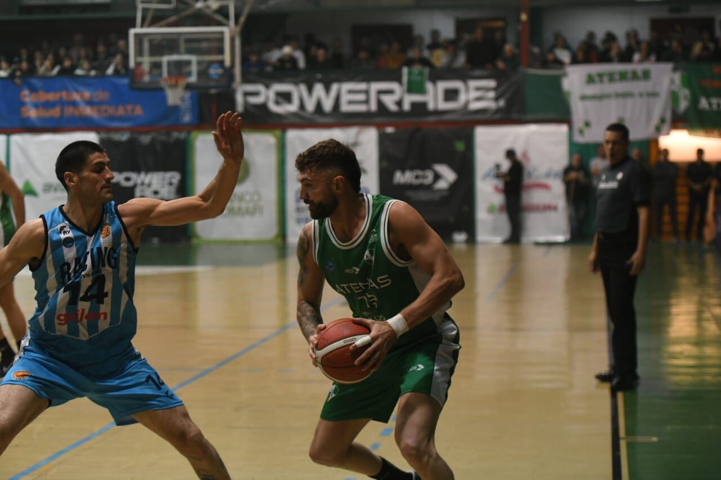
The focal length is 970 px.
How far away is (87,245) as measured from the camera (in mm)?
4320

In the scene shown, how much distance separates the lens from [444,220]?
21.7 meters

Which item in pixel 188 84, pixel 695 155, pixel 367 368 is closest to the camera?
pixel 367 368

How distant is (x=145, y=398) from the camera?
14.0 ft

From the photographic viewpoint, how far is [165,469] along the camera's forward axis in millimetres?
5555

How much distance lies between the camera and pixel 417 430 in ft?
12.9

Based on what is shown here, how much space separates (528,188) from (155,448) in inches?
635

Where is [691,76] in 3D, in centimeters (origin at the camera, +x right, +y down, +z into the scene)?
(715, -352, 2081)

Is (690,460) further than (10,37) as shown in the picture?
No

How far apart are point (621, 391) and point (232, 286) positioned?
7.83 metres

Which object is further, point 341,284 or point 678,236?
point 678,236

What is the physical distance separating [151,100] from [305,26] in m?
6.56

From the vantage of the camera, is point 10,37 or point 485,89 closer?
point 485,89

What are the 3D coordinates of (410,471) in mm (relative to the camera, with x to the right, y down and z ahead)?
(244, 1132, 4723)

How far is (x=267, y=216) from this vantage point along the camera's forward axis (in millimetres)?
22156

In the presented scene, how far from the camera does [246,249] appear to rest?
2077cm

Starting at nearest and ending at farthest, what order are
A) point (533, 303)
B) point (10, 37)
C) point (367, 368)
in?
point (367, 368)
point (533, 303)
point (10, 37)

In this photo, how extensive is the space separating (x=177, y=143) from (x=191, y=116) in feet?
2.28

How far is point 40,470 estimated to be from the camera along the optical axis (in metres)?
5.51

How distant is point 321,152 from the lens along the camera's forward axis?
4.10m

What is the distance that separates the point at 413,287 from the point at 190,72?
16.2 metres

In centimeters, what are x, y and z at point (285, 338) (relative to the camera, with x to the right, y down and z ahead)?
(-76, 100, 980)

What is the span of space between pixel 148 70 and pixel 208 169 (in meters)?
3.01
